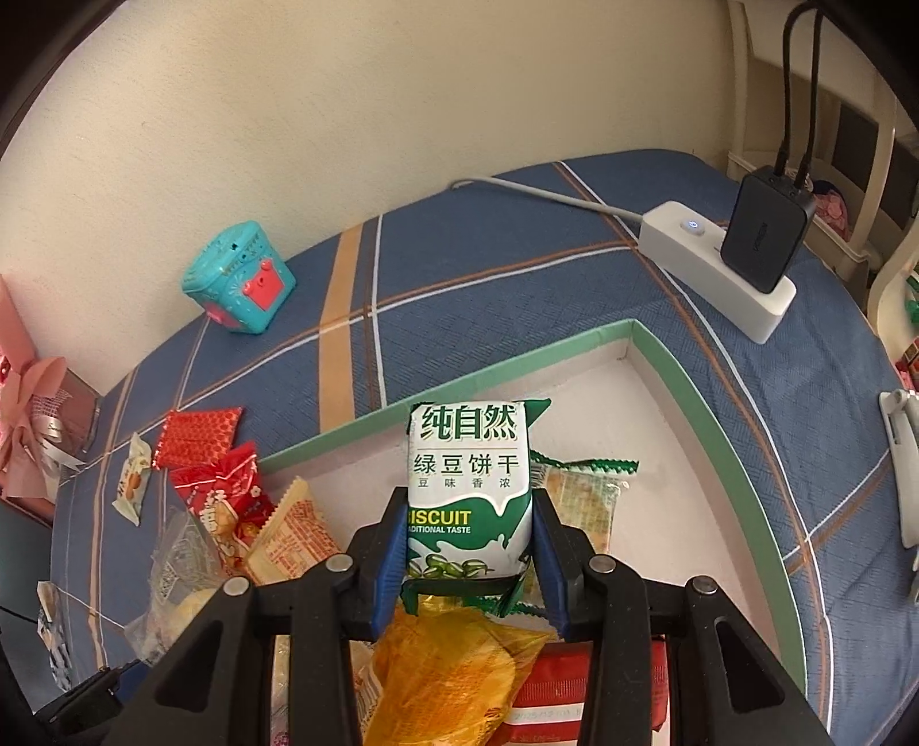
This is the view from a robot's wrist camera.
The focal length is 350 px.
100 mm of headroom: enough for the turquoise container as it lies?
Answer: Yes
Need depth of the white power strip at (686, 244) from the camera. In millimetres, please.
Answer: 175
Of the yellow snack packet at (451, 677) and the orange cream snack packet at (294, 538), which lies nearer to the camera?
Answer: yellow snack packet
